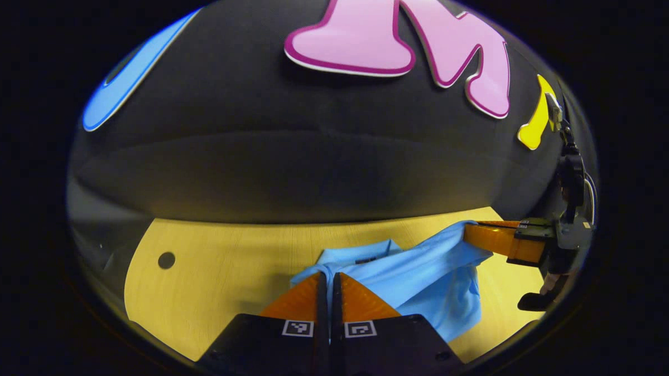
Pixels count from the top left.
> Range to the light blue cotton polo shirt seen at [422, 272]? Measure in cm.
15.7
